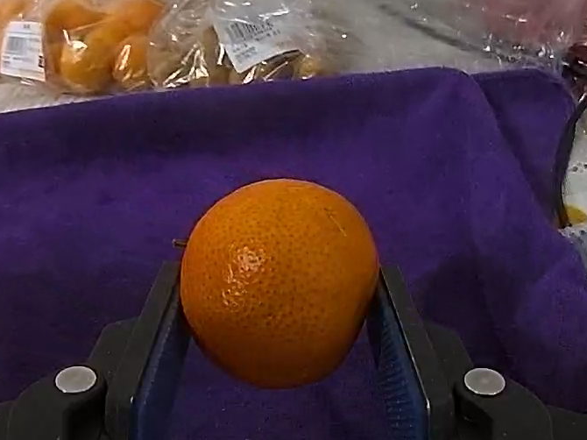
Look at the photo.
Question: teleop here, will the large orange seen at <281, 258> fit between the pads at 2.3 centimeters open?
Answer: No.

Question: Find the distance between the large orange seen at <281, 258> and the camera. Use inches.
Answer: Roughly 3.6 inches from the viewpoint.

